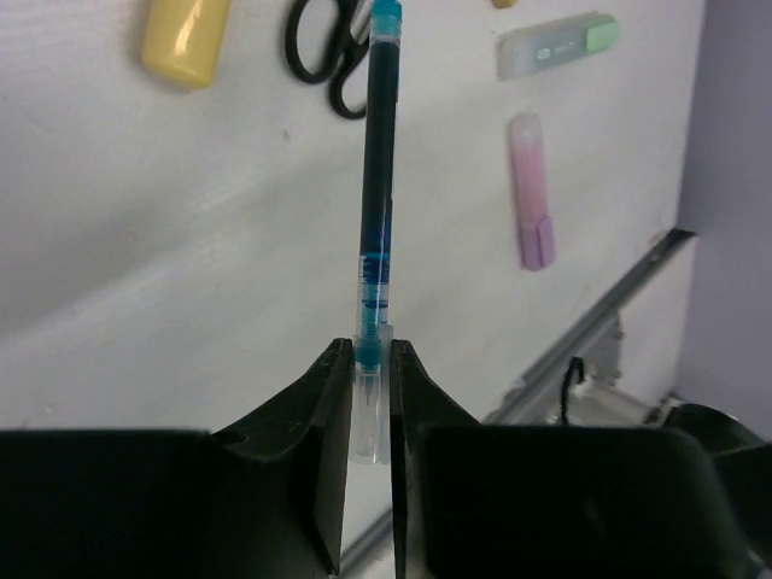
Between the blue pen seen at 374,331 and the pink highlighter seen at 526,150, the one more in the foreground is the blue pen.
The width across the pink highlighter seen at 526,150 works out to 22 mm.
Along its longest axis, the pink highlighter seen at 526,150 measures 115 mm.
